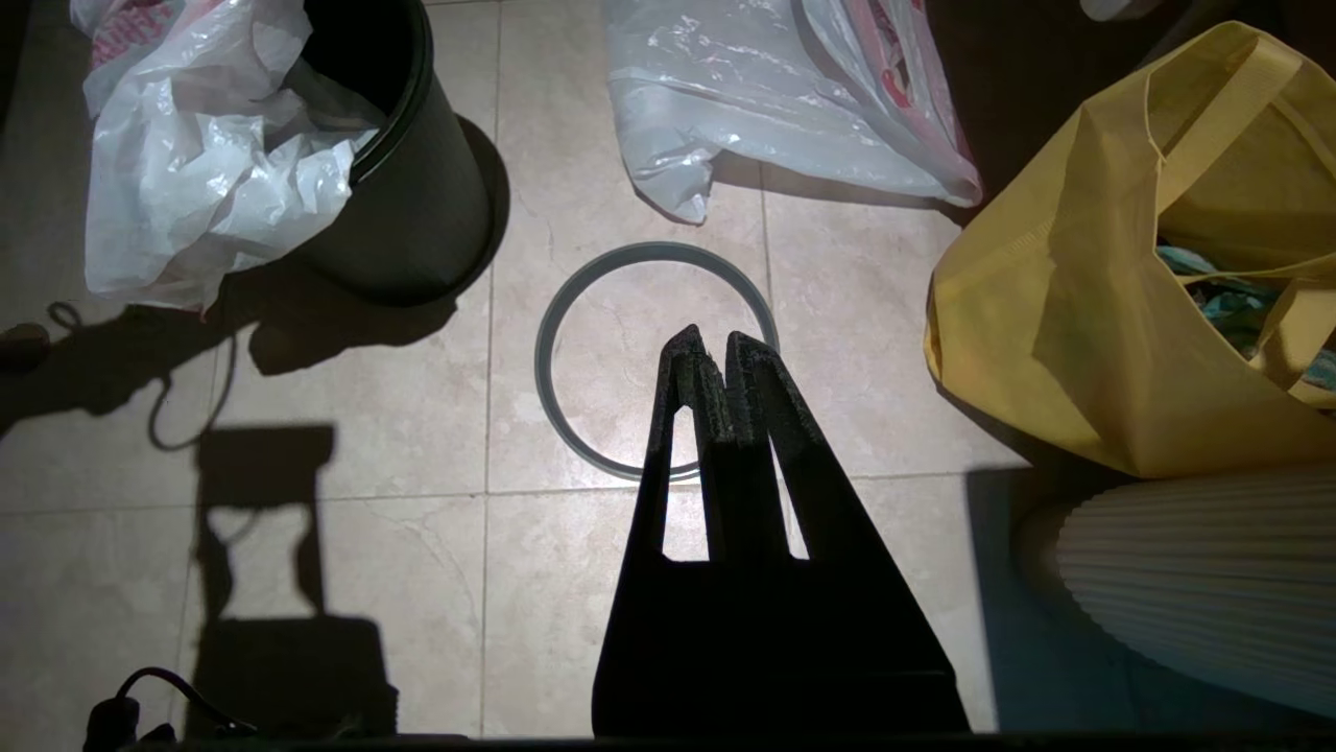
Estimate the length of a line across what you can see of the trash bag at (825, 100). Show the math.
Real span ≈ 33.9 cm
Endpoints: (615, 113), (948, 93)
Span in the image = √((948 − 615)² + (113 − 93)²) = 334 px
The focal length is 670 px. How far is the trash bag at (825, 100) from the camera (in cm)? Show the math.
Depth = focal length × real span ÷ span in the image = 670 × 33.9 ÷ 334 = 68.0 cm
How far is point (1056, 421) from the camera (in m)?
0.567
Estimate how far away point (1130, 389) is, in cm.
48.4
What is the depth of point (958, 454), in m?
0.657
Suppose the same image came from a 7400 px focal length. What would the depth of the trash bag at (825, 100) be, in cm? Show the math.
Depth = focal length × real span ÷ span in the image = 7400 × 33.9 ÷ 334 = 751.1 cm
